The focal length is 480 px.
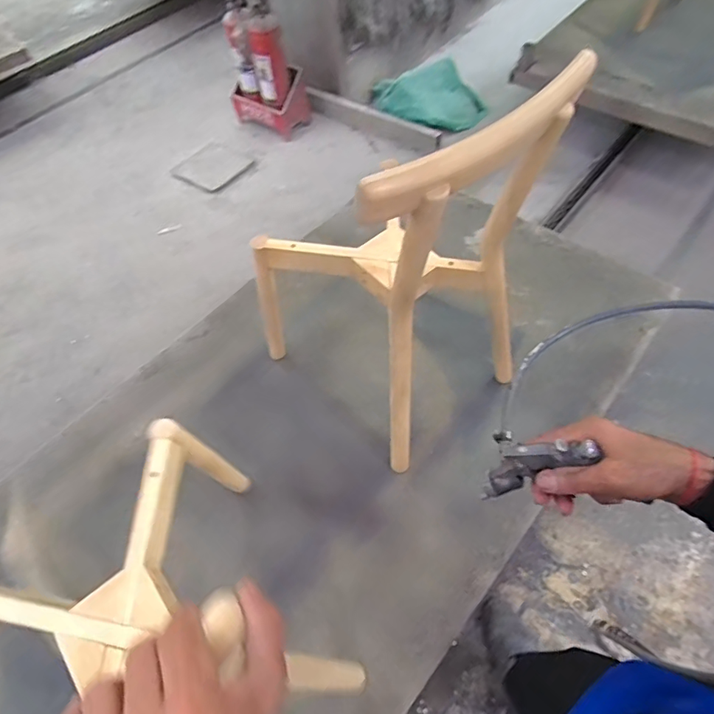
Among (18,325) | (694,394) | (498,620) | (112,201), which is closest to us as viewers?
(498,620)

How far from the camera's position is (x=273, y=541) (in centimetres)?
106.2

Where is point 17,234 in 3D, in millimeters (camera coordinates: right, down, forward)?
(-1662, -597, 2369)

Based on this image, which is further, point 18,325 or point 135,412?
point 18,325

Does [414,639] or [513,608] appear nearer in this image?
[414,639]

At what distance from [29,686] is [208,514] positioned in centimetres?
44.3

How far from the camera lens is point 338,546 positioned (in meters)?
1.054

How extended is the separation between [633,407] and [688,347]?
24.4cm

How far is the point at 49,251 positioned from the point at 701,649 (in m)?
2.819

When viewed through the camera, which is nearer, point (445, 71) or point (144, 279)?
point (144, 279)

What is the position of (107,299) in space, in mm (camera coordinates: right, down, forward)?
(-1091, -250, 2115)

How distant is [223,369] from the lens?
1353 mm

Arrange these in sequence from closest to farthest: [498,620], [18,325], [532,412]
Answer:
[532,412] < [498,620] < [18,325]

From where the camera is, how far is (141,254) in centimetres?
223.0

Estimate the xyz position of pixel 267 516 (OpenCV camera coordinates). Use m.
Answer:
(-0.203, 0.362, 1.099)

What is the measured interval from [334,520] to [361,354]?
1.421 ft

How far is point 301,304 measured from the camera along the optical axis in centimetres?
142.3

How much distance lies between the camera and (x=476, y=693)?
1.194 metres

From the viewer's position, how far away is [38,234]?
238.0cm

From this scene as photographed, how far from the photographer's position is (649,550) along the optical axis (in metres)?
1.309

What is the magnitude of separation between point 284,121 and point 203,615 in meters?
2.740

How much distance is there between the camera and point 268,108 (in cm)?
262.4

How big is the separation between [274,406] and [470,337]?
556 millimetres
